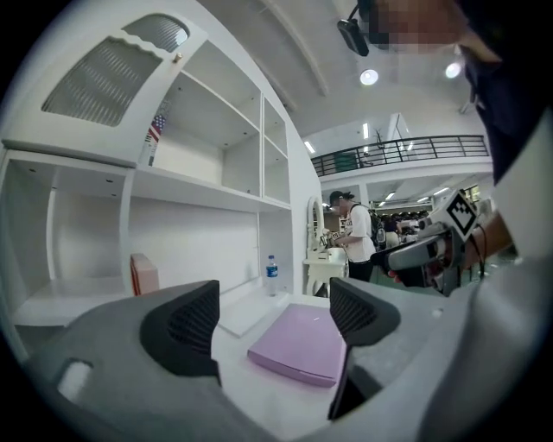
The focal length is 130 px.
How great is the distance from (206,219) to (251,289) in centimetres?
48.1

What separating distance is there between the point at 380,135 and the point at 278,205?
17.965 ft

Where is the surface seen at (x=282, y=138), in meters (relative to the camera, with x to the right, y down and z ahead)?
(0.043, -0.536, 0.783)

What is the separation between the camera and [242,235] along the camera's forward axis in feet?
2.466

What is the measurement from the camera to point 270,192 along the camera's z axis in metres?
0.806

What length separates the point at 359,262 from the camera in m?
1.149

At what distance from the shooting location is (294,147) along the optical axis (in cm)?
152.8

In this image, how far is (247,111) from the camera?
56.6 centimetres

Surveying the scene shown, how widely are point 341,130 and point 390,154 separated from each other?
1852 mm

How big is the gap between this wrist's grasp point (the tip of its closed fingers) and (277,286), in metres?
0.749

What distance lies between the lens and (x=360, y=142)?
3.820 metres

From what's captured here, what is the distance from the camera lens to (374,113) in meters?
2.897

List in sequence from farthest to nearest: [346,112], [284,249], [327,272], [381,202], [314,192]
[381,202]
[346,112]
[314,192]
[327,272]
[284,249]

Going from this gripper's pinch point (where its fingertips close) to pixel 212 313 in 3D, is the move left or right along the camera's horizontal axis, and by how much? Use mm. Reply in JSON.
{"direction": "left", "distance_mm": 48}

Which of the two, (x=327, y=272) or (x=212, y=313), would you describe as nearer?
(x=212, y=313)

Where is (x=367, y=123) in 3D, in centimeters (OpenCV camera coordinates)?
(311.7, -327.5, 327.2)

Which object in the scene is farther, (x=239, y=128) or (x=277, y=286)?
(x=277, y=286)

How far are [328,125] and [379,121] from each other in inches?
71.23

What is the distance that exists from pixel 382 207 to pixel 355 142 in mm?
2517

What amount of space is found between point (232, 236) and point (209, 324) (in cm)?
65.9

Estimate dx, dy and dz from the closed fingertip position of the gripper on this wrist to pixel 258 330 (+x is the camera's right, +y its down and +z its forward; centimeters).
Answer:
(-7.2, 36.9, 29.6)

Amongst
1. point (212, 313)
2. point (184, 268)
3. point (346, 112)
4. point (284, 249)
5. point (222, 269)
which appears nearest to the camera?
point (212, 313)

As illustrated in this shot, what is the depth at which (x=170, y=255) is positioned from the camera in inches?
16.29

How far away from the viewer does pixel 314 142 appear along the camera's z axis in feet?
14.822

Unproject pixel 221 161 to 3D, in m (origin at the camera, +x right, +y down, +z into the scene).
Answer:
(-0.278, -0.297, 0.613)

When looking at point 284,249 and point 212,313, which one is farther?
point 284,249

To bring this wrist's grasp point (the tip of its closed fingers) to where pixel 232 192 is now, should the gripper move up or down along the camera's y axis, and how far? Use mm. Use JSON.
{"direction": "up", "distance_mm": 134}
